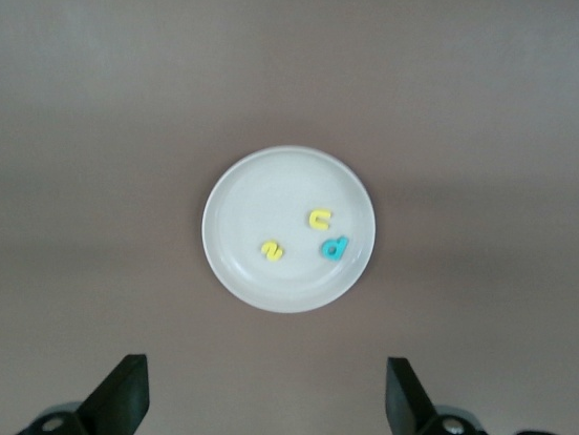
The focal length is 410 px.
The range from the camera to the spot at pixel [105, 269] is 19.9 inches.
The 3D distance between the spot at pixel [81, 315] and the spot at pixel [12, 98] comes to 10.6 inches.
Seen from the camera, the spot at pixel [159, 412] lies at a depth of 22.2 inches.
The spot at pixel [81, 315] is at a depth of 20.6 inches.
The spot at pixel [398, 78] sits 17.4 inches from the camera.
Taking depth into account, the spot at pixel [398, 78] and the spot at pixel [152, 351] are 17.9 inches apart.
